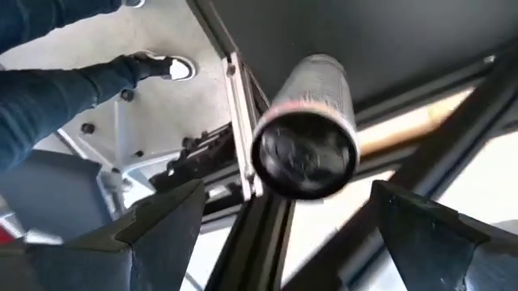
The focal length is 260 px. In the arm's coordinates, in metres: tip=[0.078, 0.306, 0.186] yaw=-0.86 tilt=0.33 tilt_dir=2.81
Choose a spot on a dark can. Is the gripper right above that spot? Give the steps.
Dark can: pixel (312, 129)
Going straight down, the gripper lands at: (300, 151)
Offset right in the picture: about 0.005 m
Offset up in the picture: about 0.013 m
Picture right, in the arm's axes = (cos(yaw), sin(yaw)) = (cos(-0.86), sin(-0.86)) = (0.652, -0.758)
Picture up, in the arm's axes = (-sin(yaw), cos(yaw)) = (0.758, 0.652)
Move = offset right * picture right + offset up * picture up = 0.005 * (0.652, -0.758) + 0.013 * (0.758, 0.652) = (0.013, 0.005) m
Goal = tip + move = (0.078, 0.306) + (0.013, 0.005) = (0.091, 0.311) m
Distance to move = sqrt(0.013^2 + 0.005^2) = 0.014 m
Lined up (within 0.02 m)? 0.014 < 0.02, so yes
